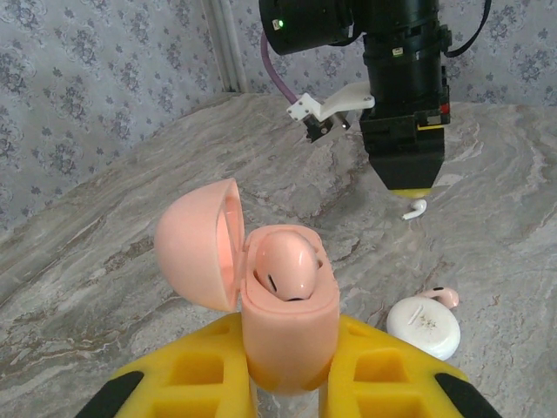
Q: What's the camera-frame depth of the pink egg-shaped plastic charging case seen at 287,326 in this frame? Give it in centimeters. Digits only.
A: 6.2
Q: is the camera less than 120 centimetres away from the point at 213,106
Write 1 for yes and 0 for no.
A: 1
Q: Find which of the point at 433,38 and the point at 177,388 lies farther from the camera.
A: point at 433,38
